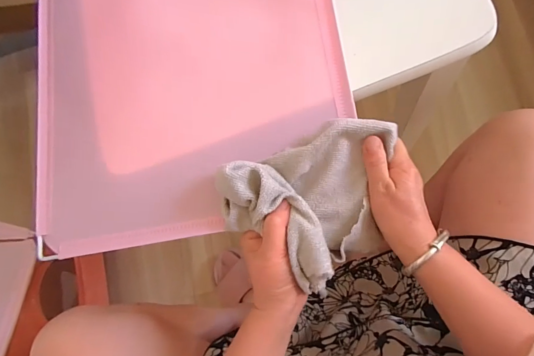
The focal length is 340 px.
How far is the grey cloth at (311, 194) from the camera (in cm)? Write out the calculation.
Edge pixels: (229, 227), (395, 124)
Actual span ≈ 17.4 cm
Span in the image = √((395 − 229)² + (227 − 124)²) = 195 px
Distance = focal length × actual span / span in the image = 340 × 17.4 / 195 = 30.3 cm
